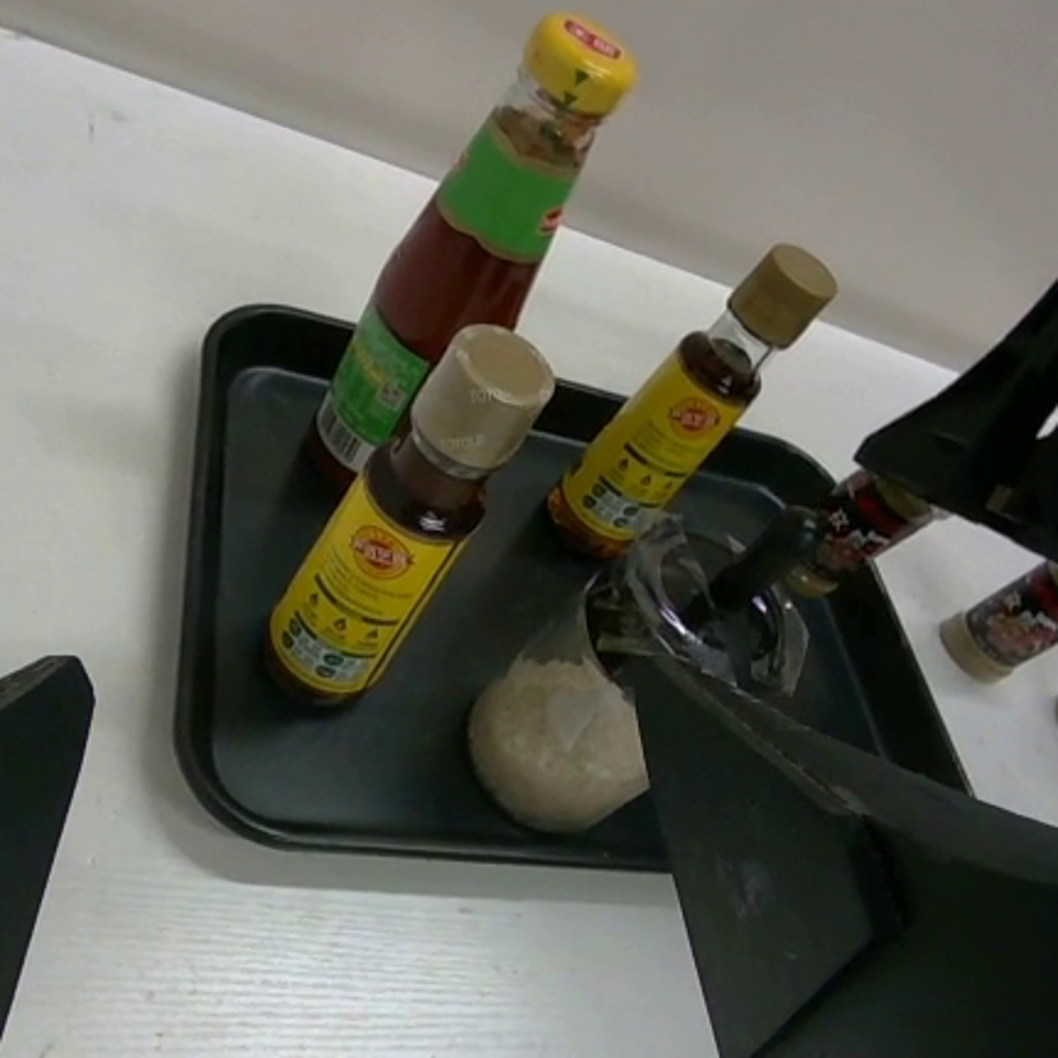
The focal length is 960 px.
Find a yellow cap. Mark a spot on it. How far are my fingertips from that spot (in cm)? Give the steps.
Where the fingertips would meet: at (358, 680), depth ≈ 14.9 cm
Yellow cap: at (573, 57), depth ≈ 26.7 cm
Forward = object depth − fingertip depth = 26.7 − 14.9 = 11.8 cm
Right of the fingertips ≈ 5.6 cm
Down from the fingertips ≈ -16.2 cm
Total distance = √(forward² + right² + down²) = √(11.8² + 5.6² + (-16.2)²) = 20.8 cm
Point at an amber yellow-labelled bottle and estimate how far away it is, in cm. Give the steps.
Pixel: (666, 430)
Opposite edges: (568, 540), (819, 261)
Size in the image = √((819 − 568)² + (540 − 261)²) = 375 px
Physical size ≈ 15.1 cm
Distance from the camera = focal length × physical size ÷ size in the image = 960 × 15.1 ÷ 375 = 38.7 cm
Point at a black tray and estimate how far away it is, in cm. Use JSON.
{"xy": [371, 774], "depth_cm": 33.2}
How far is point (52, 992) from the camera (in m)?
0.259
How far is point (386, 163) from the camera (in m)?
0.562
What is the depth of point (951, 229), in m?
0.638
